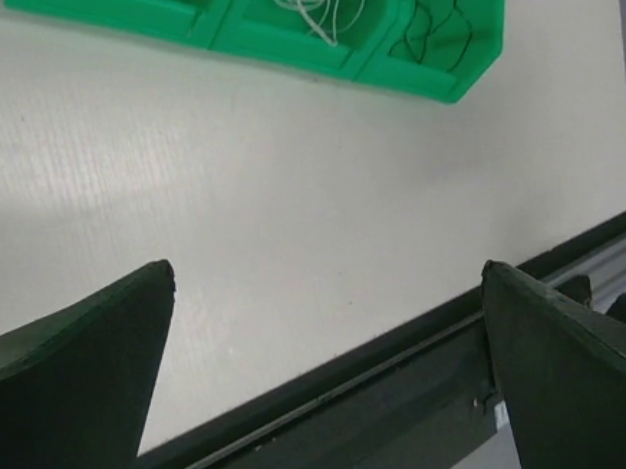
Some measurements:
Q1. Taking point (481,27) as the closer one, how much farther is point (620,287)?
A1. 28.2 cm

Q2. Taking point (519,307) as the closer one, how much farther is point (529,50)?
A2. 48.7 cm

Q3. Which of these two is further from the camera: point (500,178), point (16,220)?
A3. point (500,178)

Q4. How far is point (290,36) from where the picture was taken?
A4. 38.3 cm

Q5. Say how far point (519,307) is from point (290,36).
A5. 30.9 cm

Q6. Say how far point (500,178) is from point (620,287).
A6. 29.8 cm

